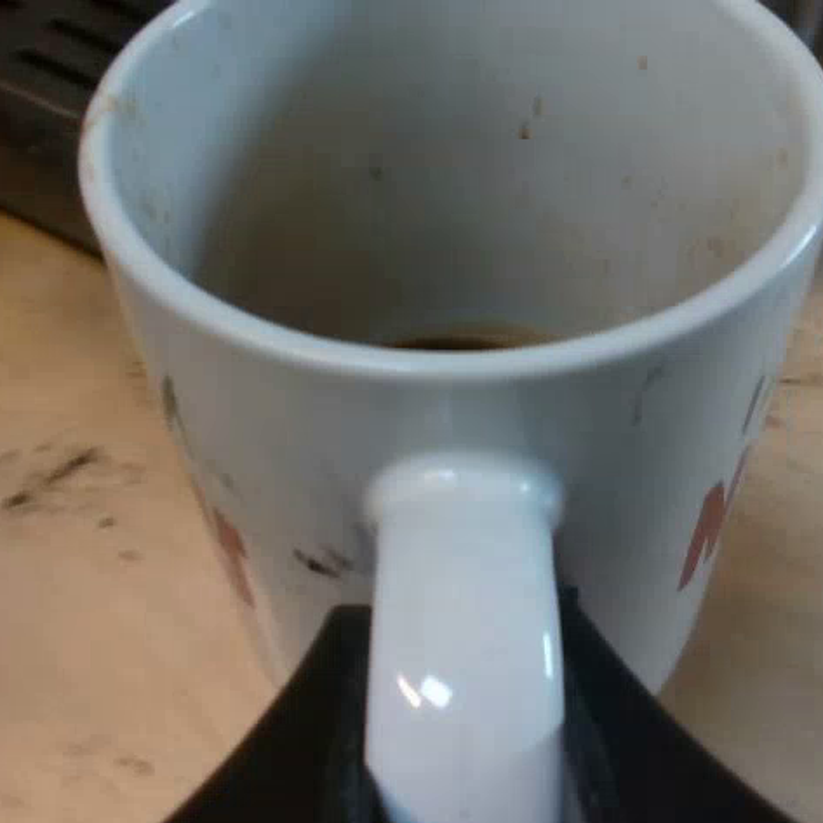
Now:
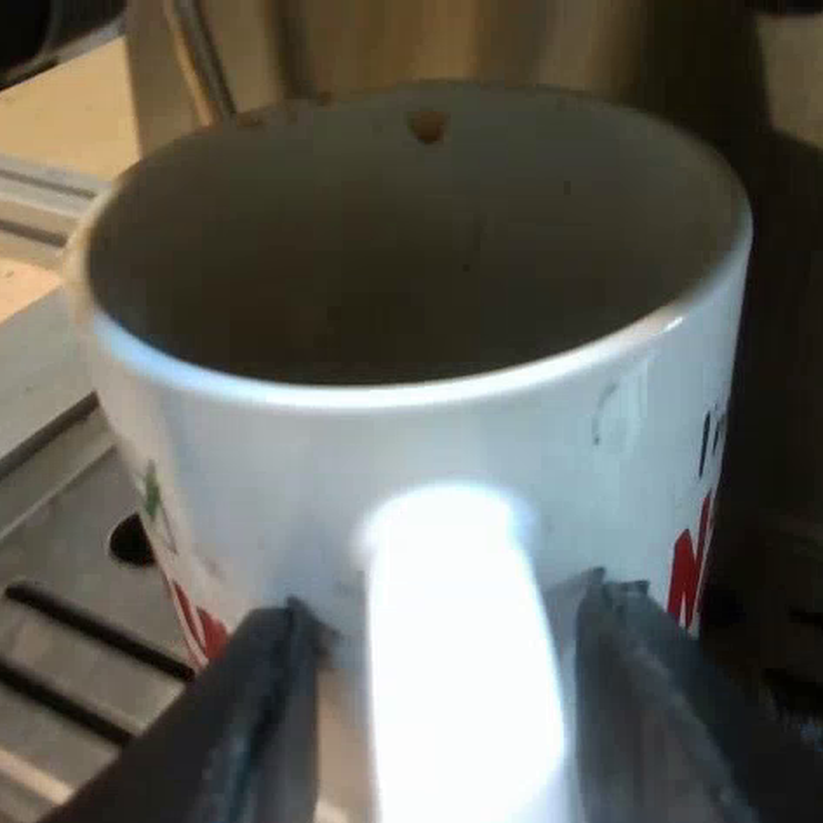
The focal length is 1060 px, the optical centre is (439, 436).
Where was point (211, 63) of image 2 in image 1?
out of view
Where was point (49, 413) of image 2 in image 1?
out of view
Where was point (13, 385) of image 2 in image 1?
out of view
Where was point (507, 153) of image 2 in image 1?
out of view
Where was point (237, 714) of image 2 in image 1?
on the gripper
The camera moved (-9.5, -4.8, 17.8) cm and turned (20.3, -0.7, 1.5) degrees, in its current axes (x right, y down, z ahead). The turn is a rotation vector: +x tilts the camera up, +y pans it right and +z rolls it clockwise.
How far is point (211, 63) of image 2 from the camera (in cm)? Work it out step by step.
Match in image 1: out of view, so can't triangulate
Estimated depth ≈ 22.2 cm
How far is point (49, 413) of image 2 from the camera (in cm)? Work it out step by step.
Match in image 1: out of view, so can't triangulate
Estimated depth ≈ 27.4 cm
